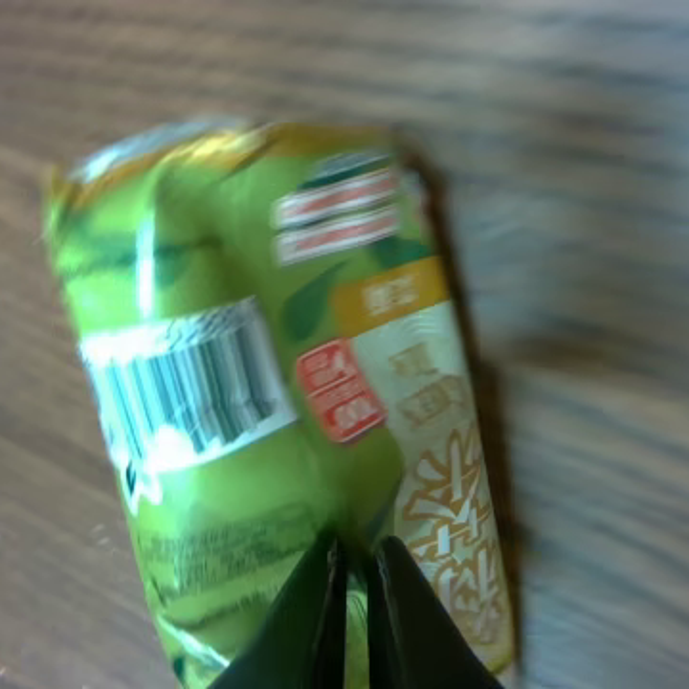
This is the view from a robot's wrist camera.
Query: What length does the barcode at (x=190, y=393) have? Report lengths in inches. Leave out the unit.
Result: 1.1
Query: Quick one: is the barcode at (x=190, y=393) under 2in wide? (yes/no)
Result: yes
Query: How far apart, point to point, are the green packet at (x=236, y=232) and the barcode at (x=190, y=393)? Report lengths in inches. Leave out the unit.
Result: 1.0
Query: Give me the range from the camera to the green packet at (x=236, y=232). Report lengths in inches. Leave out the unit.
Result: 3.6
